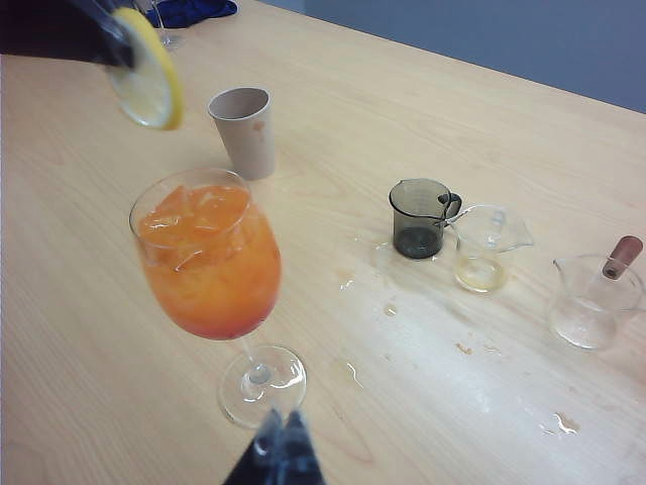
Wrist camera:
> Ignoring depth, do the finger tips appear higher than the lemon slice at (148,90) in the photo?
no
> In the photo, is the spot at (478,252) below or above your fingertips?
above
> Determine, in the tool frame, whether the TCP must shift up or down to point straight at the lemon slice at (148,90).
up
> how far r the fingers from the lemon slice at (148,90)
166 mm
